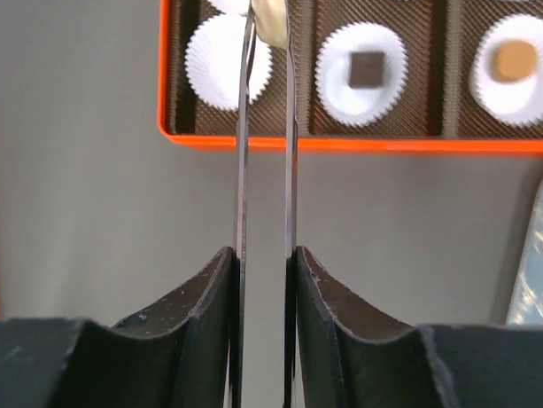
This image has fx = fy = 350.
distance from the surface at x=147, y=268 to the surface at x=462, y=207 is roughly 28 centimeters
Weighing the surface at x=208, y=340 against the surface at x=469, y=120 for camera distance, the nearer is the surface at x=208, y=340.
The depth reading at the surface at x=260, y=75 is 28 centimeters.
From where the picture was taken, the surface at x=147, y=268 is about 32 centimeters away.
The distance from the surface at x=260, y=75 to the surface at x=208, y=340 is 24 centimeters.
